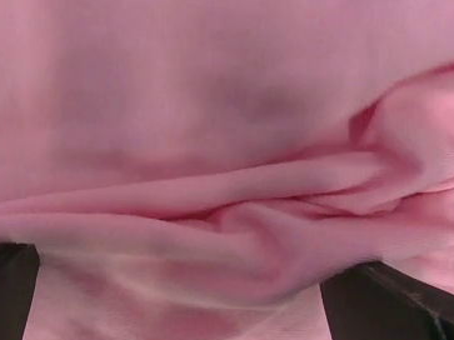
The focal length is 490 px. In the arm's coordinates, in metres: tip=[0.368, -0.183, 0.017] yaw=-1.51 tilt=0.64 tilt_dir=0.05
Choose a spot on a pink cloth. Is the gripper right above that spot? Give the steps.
Pink cloth: pixel (224, 95)
Spot straight below the gripper: (176, 251)
Error right in the picture: about 0.012 m
Error up in the picture: about 0.047 m
Picture right, in the arm's axes = (cos(yaw), sin(yaw)) = (cos(-1.51), sin(-1.51)) = (0.061, -0.998)
Picture up, in the arm's axes = (-sin(yaw), cos(yaw)) = (0.998, 0.061)
Move = error right * picture right + error up * picture up = 0.012 * (0.061, -0.998) + 0.047 * (0.998, 0.061) = (0.048, -0.009) m
Target = tip + move = (0.368, -0.183) + (0.048, -0.009) = (0.416, -0.192) m
Length of the move = sqrt(0.048^2 + (-0.009)^2) = 0.049 m
Lined up (within 0.02 m)? 0.049 >= 0.02, so no
